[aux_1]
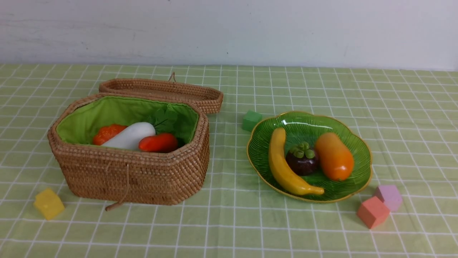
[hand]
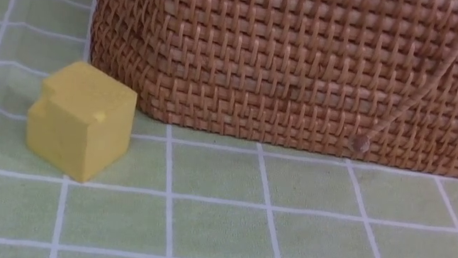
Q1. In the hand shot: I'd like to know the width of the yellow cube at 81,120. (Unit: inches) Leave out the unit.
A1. 2.0

